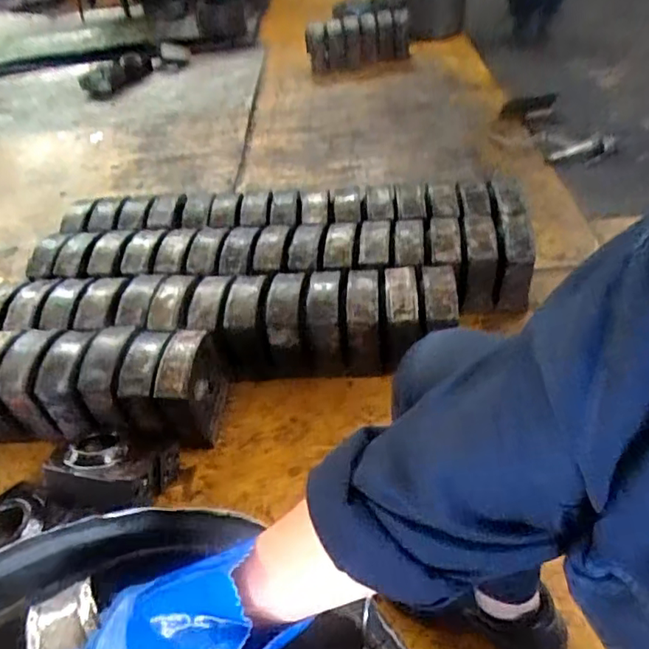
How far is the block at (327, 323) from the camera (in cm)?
112.9
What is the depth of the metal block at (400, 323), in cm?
111.0
